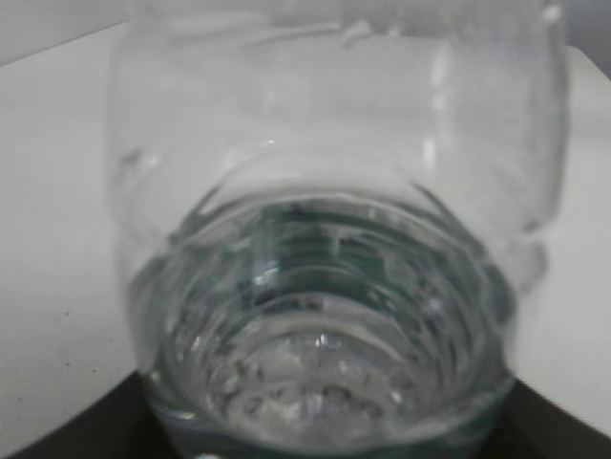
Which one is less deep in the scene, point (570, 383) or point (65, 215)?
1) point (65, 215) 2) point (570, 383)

2

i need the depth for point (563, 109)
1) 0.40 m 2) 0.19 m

1

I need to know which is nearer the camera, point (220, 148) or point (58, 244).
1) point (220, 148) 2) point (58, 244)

2

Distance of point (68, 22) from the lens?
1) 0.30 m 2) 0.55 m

2

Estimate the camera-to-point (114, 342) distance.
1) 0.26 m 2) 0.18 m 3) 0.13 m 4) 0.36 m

2

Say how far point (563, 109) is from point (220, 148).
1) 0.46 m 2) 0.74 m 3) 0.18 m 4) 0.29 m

4

